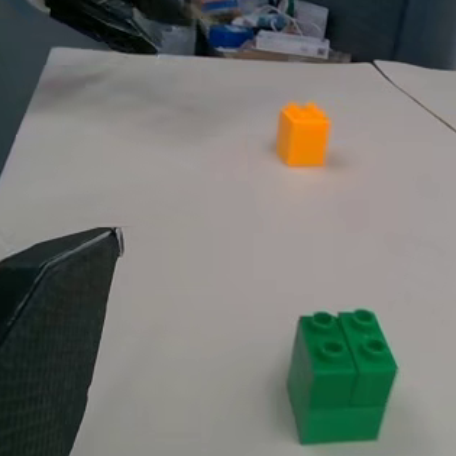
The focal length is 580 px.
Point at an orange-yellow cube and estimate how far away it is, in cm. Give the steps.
Pixel: (301, 125)
Endpoints: (303, 106), (303, 165)
Apparent size = 165 - 106 = 59 px
True size ~ 4.5 cm
Distance = focal length * true size / apparent size = 580 * 4.5 / 59 = 44.2 cm
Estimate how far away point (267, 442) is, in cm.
21.5
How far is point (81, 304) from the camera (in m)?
0.082
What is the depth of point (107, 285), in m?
0.096
